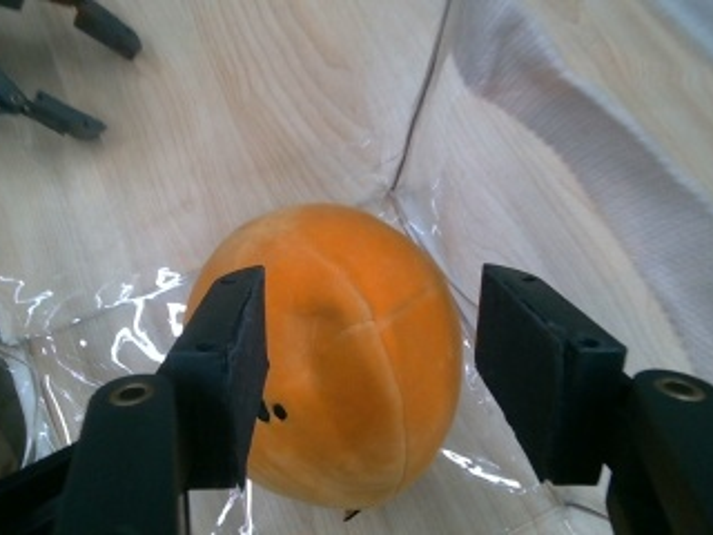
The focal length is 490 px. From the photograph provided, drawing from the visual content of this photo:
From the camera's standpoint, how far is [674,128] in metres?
0.322

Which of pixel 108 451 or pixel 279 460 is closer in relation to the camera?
pixel 108 451

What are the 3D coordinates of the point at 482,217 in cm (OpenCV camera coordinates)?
(7.7, -3.1, 30.1)

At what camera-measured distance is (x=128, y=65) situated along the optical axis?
1.031 feet

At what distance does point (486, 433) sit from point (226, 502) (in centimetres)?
14.4

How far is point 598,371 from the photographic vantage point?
73 millimetres

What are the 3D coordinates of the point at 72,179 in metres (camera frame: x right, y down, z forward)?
(-0.177, -0.055, 0.292)

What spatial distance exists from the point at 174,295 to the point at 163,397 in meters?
0.227

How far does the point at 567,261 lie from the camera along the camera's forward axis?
296 millimetres

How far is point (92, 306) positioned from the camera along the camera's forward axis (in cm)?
27.2

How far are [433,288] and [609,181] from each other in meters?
0.063

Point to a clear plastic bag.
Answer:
(573, 168)

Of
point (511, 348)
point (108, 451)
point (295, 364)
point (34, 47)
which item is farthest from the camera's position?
point (34, 47)

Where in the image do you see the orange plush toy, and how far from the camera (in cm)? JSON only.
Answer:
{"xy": [339, 344], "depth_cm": 15.0}

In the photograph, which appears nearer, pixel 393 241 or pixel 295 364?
pixel 295 364

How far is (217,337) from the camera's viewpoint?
0.075 metres

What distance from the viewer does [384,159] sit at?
0.307 meters

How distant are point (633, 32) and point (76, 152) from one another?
0.379 m

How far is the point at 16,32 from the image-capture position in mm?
316
